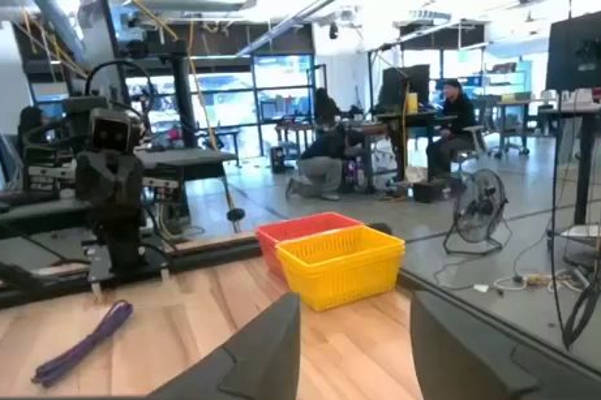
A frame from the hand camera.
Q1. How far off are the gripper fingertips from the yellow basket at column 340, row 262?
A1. Roughly 0.427m.

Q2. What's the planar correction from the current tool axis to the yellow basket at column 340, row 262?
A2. 0.017m right / 0.162m down.

